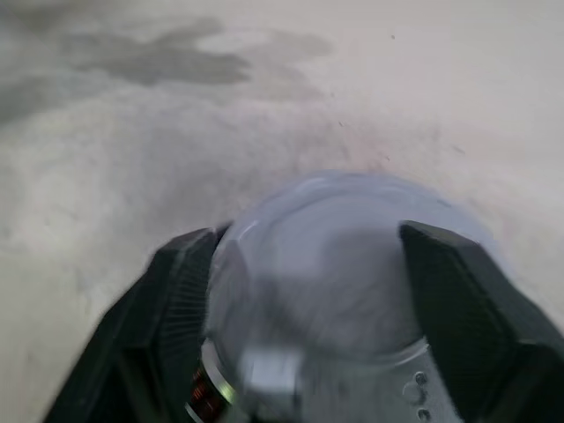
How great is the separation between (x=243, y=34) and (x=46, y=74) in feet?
0.580

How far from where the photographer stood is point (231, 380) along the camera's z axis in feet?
0.286

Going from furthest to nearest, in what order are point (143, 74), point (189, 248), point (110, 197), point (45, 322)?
point (143, 74) → point (110, 197) → point (45, 322) → point (189, 248)

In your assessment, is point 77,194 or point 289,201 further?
point 77,194

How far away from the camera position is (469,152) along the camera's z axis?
0.622 feet

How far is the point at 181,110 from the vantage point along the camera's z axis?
242 millimetres

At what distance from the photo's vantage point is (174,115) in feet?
0.783

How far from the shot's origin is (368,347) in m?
0.083

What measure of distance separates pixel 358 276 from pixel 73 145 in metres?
0.207

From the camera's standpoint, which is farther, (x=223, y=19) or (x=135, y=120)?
(x=223, y=19)

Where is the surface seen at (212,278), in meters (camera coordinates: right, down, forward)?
(-0.019, 0.020, 0.102)

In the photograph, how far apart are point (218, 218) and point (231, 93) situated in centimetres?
12.4

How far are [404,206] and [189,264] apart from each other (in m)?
0.068

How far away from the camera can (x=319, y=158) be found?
0.641 ft

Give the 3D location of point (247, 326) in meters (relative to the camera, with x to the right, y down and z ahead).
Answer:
(-0.008, 0.030, 0.090)

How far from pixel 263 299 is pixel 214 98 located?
7.68 inches

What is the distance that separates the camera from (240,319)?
0.301ft

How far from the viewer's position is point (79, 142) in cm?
22.2

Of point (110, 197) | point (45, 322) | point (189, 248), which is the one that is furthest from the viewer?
point (110, 197)

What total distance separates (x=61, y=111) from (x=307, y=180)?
221 millimetres

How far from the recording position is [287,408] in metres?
0.080

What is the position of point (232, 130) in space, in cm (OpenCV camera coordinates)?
(-2.9, -5.1, 22.2)
